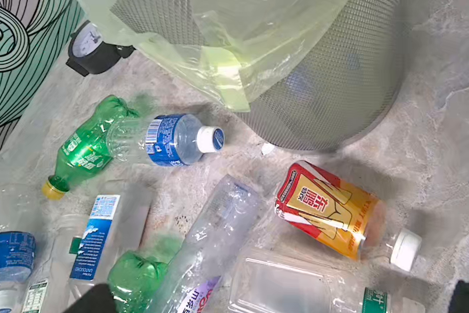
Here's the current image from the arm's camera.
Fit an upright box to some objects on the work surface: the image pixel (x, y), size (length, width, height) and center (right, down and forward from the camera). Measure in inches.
- clear plastic bottle: [345, 218]; [4.9, 2.2, 2.2]; [4.3, 2.2, 12.7] in
- clear plastic bottle: [174, 139]; [6.5, 2.2, 2.5]; [-3.2, -0.7, 18.2] in

